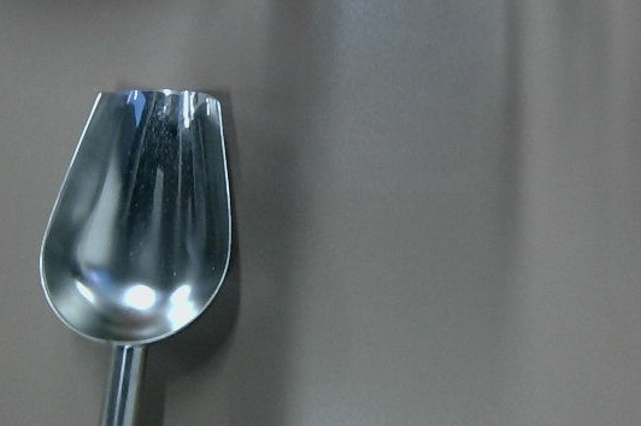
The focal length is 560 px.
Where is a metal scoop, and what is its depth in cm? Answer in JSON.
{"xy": [136, 246], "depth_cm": 29.8}
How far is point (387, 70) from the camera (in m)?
0.33
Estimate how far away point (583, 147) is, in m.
0.32
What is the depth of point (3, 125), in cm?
33.2
